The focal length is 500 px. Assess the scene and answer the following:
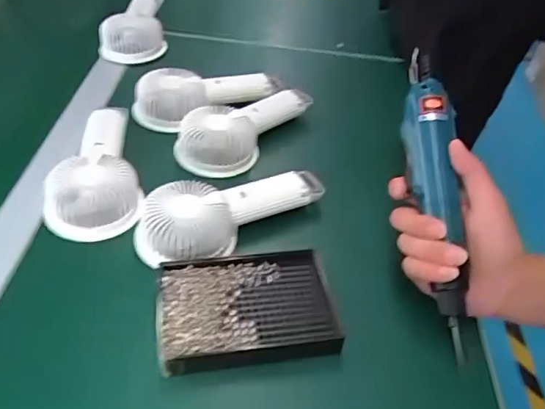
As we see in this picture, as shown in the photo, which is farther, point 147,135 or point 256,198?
point 147,135

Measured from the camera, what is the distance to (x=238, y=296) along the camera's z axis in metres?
0.407

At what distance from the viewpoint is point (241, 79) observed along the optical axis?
1.982 feet

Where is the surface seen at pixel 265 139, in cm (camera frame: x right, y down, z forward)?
(-0.8, -7.4, 57.6)

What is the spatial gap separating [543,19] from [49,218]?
65.1 cm

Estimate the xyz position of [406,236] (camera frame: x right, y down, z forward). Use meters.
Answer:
(0.109, 0.026, 0.415)

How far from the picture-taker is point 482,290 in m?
0.400

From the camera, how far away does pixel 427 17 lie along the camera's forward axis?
69.0 cm

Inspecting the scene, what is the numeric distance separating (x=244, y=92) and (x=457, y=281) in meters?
0.347

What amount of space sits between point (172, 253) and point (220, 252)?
0.044 m

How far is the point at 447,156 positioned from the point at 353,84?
0.306m

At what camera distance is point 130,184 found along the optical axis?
0.466 meters

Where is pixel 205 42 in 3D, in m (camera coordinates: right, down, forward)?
(-0.105, -0.251, 0.768)

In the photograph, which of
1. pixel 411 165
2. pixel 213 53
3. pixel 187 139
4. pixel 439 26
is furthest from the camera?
pixel 213 53

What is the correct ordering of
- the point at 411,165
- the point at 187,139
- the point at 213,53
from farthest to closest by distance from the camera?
the point at 213,53
the point at 187,139
the point at 411,165

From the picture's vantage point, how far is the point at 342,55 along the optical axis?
0.709m

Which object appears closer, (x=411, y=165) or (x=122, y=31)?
(x=411, y=165)

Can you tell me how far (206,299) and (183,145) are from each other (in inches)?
7.95

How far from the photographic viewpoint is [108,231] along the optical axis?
1.476ft

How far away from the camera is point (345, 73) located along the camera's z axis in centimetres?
70.2

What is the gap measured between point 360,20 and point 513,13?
0.446 m

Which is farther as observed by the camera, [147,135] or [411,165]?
[147,135]

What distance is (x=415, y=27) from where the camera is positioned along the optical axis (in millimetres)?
709
